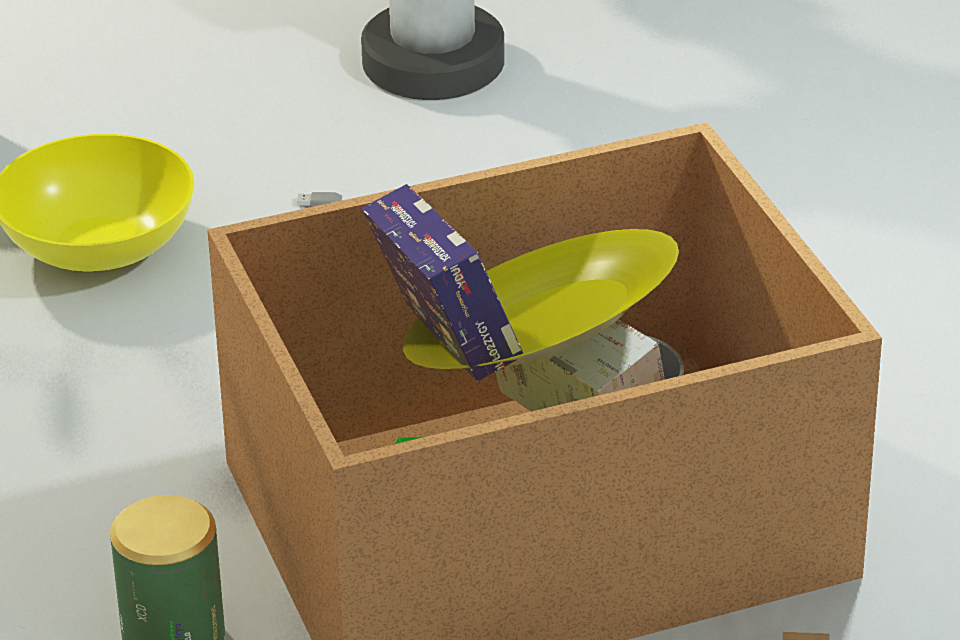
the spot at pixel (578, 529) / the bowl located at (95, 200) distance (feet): 2.3
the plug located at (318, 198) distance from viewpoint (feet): 8.6
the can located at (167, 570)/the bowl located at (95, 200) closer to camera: can
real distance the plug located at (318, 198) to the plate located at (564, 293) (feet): 1.5
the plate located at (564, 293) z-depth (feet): 7.2
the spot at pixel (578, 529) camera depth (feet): 6.8
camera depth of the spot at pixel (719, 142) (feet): 7.5
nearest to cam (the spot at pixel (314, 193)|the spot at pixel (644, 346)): spot at pixel (644, 346)
